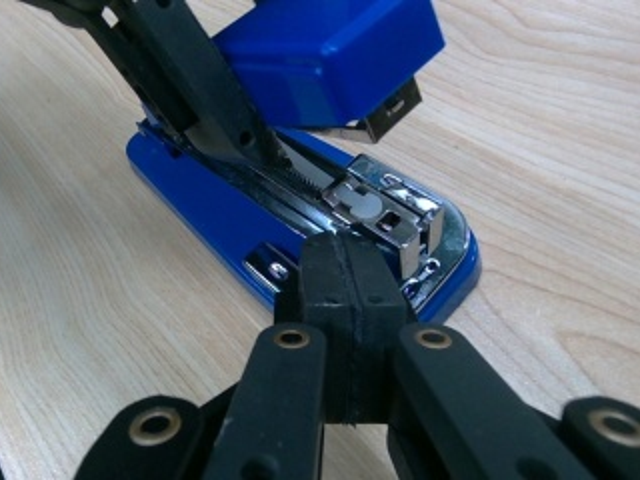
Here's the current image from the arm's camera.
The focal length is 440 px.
1. Where along the depth axis is the point at (323, 55), counting from the camera in inches? Digits only.
2.4
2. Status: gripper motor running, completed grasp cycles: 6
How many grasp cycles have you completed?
6 grasp cycles
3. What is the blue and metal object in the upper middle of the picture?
A stapler
4. Give me the depth of the spot at pixel (605, 213). In inches, please. Digits only.
5.4
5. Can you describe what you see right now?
I see a blue stapler with metal and black parts lying open on a light wood-grain surface, with my black gripper in front of it.
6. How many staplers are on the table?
There is one stapler.
